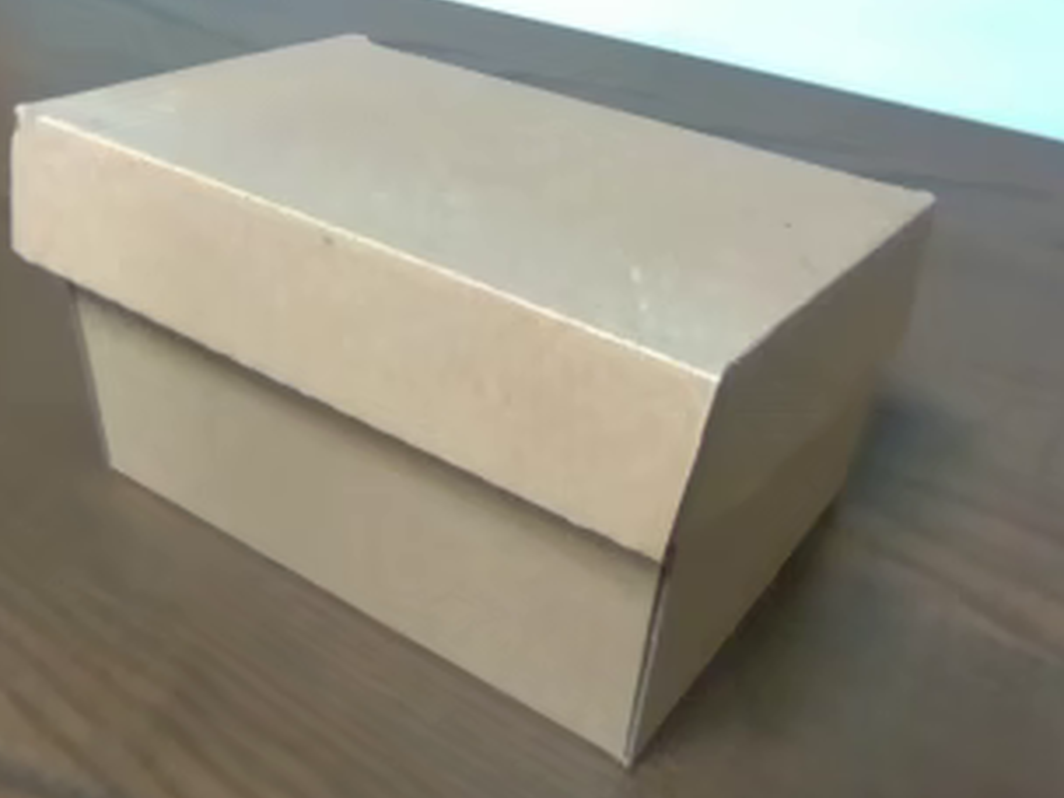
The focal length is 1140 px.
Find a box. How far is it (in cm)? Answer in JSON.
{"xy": [495, 320], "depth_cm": 22.2}
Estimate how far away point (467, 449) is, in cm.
23.8
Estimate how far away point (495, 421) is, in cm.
23.1
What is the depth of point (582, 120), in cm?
30.8
